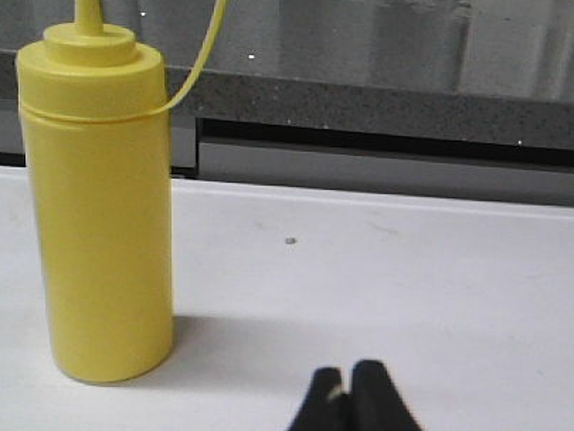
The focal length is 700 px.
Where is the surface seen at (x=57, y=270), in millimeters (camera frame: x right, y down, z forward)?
(-107, 26, 339)

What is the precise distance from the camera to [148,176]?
327mm

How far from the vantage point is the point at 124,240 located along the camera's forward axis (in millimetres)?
332

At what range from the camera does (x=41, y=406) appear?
354 millimetres

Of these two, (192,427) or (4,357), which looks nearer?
(192,427)

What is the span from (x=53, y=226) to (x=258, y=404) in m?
0.134

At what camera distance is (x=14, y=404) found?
355 millimetres

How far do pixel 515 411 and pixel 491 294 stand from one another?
0.370 feet

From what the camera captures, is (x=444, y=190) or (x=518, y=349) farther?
(x=444, y=190)

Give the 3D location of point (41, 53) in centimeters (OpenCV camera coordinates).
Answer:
(-10.5, -7.0, 31.5)

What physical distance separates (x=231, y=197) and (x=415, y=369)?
0.762 feet

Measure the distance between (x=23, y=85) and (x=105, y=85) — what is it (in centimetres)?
3.6

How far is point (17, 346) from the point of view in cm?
39.3

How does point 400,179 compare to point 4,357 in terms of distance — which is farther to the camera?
point 400,179

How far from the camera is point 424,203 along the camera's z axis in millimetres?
575

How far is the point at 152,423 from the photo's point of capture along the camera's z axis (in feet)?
1.140

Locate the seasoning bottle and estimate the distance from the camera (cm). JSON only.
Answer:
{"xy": [99, 206], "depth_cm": 32.0}

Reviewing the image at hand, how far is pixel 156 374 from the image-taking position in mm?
377
